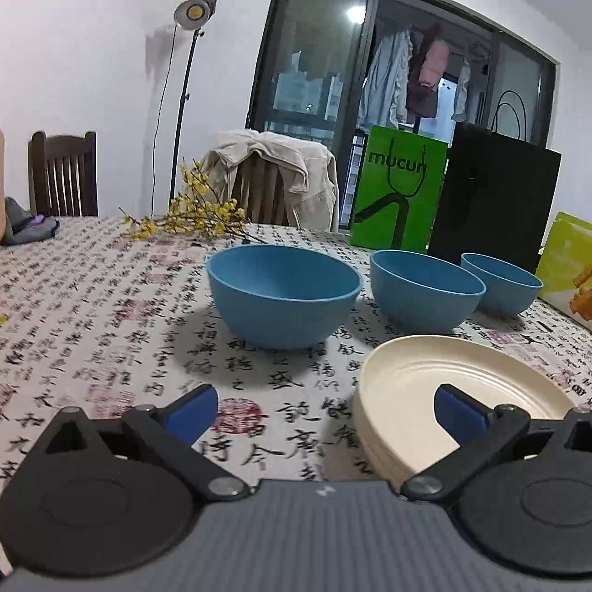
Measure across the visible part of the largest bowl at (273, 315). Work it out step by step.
Physical size ≈ 12.4 cm
Opposite edges: (212, 293), (354, 301)
Apparent size = √((354 − 212)² + (301 − 293)²) = 142 px
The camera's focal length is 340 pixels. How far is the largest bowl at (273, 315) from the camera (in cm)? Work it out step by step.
Distance from the camera = focal length × physical size / apparent size = 340 × 12.4 / 142 = 29.7 cm
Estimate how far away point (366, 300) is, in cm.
48.0
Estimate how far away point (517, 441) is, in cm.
7.8
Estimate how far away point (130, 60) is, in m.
1.14
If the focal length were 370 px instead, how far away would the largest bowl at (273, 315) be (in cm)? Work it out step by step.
Distance from the camera = focal length × physical size / apparent size = 370 × 12.4 / 142 = 32.3 cm
